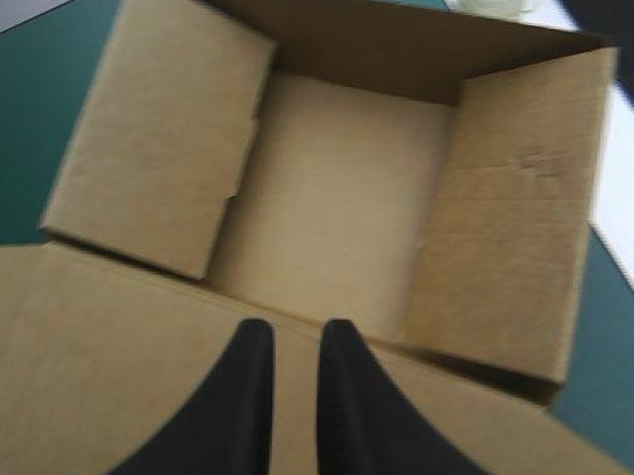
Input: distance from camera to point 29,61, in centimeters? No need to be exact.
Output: approximately 53 cm
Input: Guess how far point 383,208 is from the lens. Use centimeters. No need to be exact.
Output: approximately 44 cm
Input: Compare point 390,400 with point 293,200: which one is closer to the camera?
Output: point 390,400
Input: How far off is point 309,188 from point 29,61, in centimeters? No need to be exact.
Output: approximately 29 cm
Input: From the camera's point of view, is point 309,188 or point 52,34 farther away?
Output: point 52,34
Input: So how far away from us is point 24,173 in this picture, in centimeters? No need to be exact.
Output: approximately 50 cm
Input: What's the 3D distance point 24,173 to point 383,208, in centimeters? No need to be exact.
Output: approximately 30 cm
